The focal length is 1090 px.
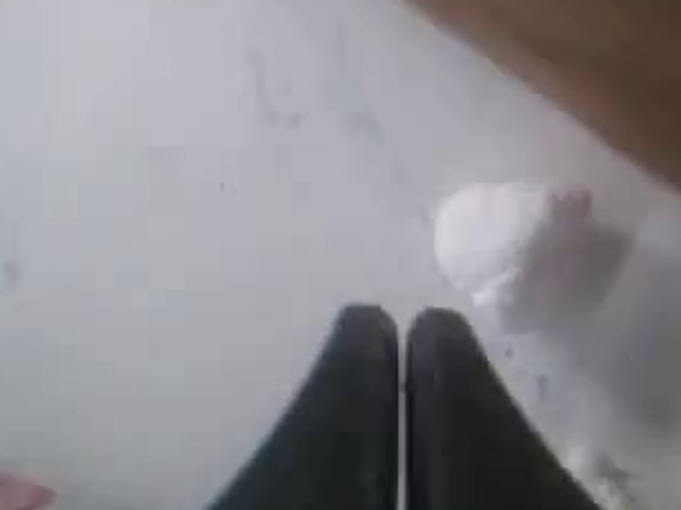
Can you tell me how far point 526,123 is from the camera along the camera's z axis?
158 millimetres

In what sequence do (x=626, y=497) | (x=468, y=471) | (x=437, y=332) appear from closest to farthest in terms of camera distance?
(x=468, y=471) < (x=437, y=332) < (x=626, y=497)

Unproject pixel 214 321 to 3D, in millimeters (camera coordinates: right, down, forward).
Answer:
(-19, 10, 169)

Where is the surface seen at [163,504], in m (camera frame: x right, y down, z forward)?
(-0.026, 0.036, 0.171)

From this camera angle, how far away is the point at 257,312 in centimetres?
16.8

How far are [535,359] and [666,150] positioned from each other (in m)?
0.035

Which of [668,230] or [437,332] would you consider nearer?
[437,332]

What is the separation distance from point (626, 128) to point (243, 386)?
68 millimetres

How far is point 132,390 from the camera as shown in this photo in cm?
17.2

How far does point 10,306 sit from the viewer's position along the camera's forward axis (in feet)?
0.579

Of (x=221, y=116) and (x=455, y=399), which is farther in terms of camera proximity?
(x=221, y=116)

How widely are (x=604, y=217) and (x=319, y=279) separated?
43 mm

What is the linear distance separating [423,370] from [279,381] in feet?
0.220

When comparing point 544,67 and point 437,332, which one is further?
point 544,67

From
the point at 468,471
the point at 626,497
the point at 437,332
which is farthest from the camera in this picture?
the point at 626,497

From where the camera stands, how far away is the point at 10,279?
6.95 inches

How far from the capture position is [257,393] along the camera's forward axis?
16.8 cm

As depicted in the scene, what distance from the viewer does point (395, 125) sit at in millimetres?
163

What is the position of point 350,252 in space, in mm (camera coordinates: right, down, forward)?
(1, 0, 164)

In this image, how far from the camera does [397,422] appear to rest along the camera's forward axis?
0.102 metres

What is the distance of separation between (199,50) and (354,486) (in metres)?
0.101

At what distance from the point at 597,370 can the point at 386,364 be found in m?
0.060

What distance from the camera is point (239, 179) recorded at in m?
0.168
